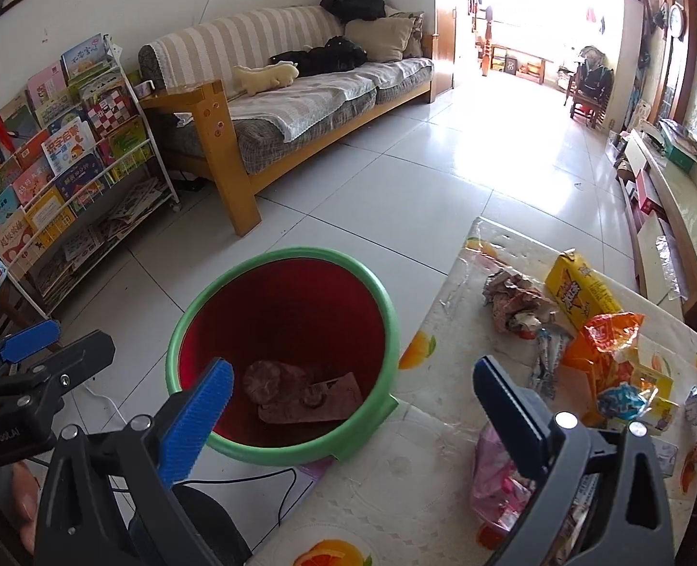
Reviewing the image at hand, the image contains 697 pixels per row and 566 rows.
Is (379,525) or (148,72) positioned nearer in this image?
(379,525)

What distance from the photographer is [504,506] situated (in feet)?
0.530

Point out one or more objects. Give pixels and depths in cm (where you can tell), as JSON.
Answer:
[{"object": "yellow box", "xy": [582, 291], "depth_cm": 26.6}, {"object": "orange snack bag", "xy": [606, 344]}, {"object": "crumpled wrapper", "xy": [514, 306], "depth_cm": 27.2}, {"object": "red bin", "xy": [284, 286], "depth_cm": 38.5}, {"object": "clear bottle", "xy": [269, 383]}, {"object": "sofa", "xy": [308, 94], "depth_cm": 104.7}]

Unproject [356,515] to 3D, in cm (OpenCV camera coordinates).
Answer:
(0.6, 20.1, 19.8)

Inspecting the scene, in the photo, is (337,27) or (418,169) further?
(337,27)

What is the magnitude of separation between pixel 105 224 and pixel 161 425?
1.593 metres

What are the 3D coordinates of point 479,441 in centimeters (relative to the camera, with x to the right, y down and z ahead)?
(11.2, 13.8, 21.1)

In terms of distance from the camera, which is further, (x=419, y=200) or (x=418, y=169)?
(x=418, y=169)

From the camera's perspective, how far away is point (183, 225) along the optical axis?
3.879 feet

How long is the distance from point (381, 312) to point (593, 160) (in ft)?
7.482

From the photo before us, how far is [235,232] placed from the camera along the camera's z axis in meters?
1.095

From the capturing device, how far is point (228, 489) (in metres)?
0.551

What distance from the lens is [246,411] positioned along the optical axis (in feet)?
1.187

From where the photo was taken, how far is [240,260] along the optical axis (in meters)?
1.009

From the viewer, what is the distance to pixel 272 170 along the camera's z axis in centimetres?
105.7

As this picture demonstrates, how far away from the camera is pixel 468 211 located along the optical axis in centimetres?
111.0

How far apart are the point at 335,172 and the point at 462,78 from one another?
2340 millimetres

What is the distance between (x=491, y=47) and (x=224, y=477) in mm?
4788
